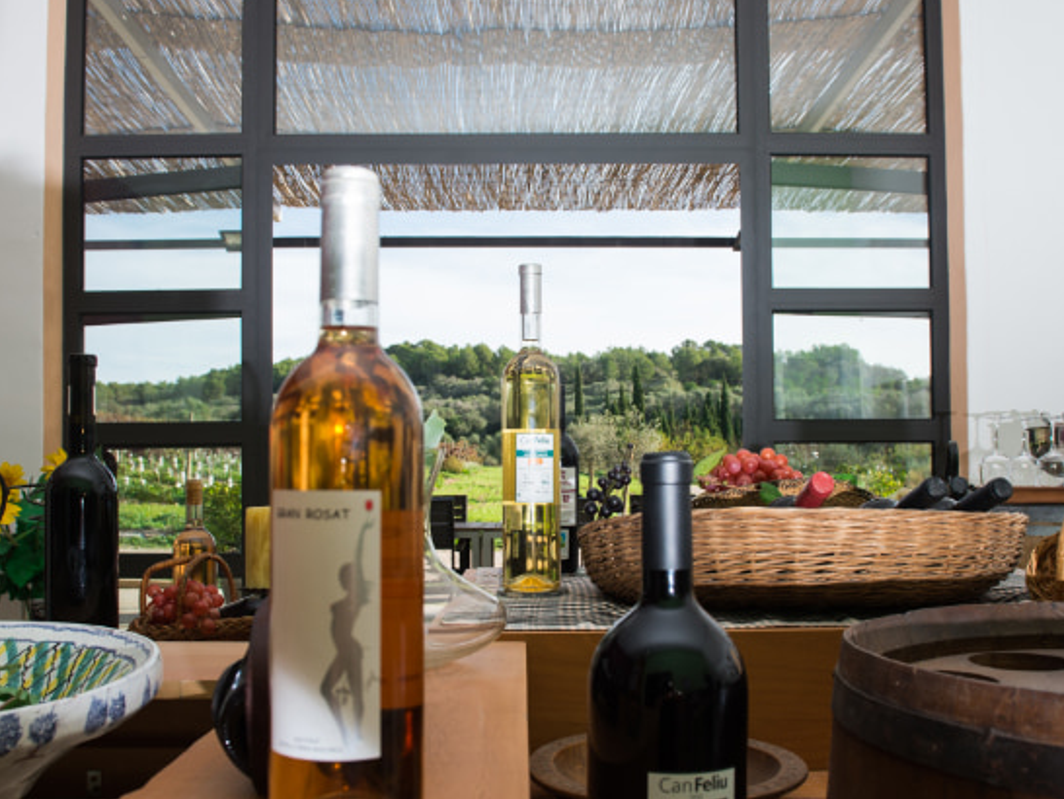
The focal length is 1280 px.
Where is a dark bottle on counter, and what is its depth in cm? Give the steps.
Pixel: (82, 517)
Edges: (80, 353), (82, 622)
Apparent span = √((82 − 80)² + (622 − 353)²) = 269 px
True span ≈ 26.3 cm
Depth = focal length × true span / apparent span = 1280 × 26.3 / 269 = 125.1 cm
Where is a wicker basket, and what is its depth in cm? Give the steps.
Pixel: (821, 556)
Edges: (583, 556), (1020, 552)
Apparent span = √((1020 − 583)² + (556 − 552)²) = 437 px
True span ≈ 45.5 cm
Depth = focal length × true span / apparent span = 1280 × 45.5 / 437 = 133.3 cm
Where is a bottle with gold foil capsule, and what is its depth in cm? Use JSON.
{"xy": [349, 570], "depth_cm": 68.0}
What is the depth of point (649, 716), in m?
0.807
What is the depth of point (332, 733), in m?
0.674
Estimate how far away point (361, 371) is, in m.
0.699
